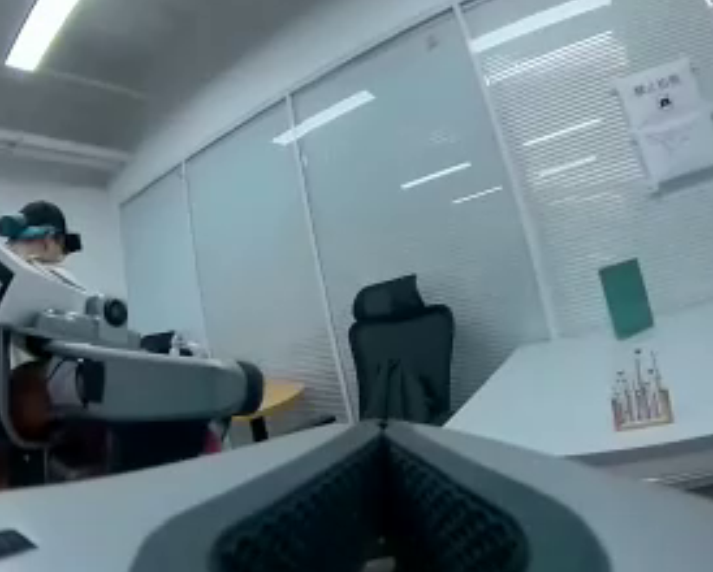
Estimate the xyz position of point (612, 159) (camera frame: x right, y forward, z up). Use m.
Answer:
(1.034, 1.337, 0.492)

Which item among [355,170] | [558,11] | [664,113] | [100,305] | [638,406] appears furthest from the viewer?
[355,170]

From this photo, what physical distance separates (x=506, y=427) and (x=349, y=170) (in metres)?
1.579

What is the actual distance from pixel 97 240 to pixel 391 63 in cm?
307.5

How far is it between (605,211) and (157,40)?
352.2 cm

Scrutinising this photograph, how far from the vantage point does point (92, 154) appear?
10.007 feet

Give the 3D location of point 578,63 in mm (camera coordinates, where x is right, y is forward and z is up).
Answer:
(949, 1356, 940)

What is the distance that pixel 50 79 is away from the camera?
8.827 ft

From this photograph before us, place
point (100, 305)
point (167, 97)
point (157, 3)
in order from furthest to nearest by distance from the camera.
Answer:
1. point (167, 97)
2. point (157, 3)
3. point (100, 305)

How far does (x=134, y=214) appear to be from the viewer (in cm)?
333.1

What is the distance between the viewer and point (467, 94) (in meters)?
1.652

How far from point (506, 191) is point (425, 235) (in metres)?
0.433

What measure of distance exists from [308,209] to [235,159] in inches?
29.94

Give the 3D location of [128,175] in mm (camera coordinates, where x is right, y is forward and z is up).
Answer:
(-2150, 3347, 982)

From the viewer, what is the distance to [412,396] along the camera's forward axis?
58.09 inches

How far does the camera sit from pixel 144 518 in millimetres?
67

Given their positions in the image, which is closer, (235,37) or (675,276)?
(675,276)

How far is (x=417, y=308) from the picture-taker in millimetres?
1635

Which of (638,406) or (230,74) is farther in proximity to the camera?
(230,74)

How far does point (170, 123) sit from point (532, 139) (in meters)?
2.813

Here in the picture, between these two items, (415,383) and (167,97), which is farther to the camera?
(167,97)

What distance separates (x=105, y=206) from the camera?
11.336 ft

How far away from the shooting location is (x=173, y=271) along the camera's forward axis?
9.784ft
